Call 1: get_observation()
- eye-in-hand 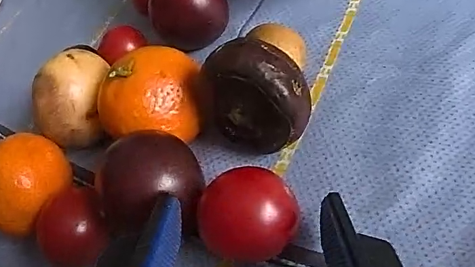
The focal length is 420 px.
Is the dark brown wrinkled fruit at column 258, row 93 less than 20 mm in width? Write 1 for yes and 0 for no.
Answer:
0
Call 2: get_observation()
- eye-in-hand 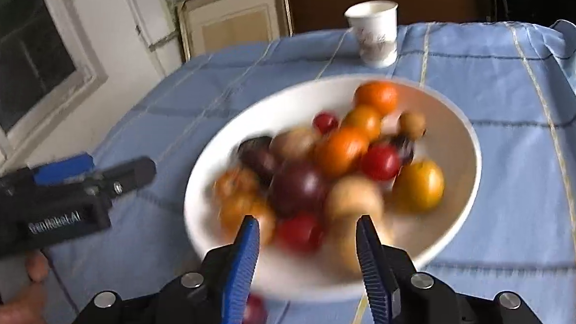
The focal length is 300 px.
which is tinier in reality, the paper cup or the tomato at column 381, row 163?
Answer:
The tomato.
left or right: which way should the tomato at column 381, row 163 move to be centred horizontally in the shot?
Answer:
Left.
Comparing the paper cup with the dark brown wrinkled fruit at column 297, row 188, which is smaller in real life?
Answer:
The dark brown wrinkled fruit.
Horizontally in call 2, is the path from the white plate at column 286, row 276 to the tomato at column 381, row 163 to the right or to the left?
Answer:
Right.
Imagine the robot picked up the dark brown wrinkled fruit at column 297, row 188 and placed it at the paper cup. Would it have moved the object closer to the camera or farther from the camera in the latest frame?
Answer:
Farther.
